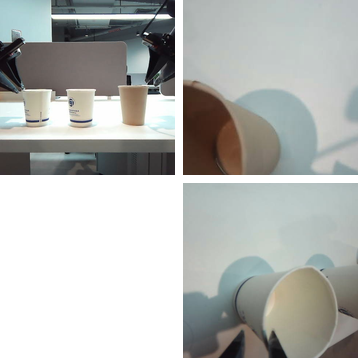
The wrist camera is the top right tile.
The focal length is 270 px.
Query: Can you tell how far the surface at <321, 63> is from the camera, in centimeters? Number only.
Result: 19.9
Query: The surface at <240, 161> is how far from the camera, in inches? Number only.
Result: 8.1
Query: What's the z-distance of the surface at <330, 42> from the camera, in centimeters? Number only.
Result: 19.9
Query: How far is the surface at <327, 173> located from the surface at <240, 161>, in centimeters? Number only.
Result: 6.7
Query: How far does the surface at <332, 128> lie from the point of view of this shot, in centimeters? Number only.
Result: 18.9
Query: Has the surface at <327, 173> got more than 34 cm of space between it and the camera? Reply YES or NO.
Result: NO
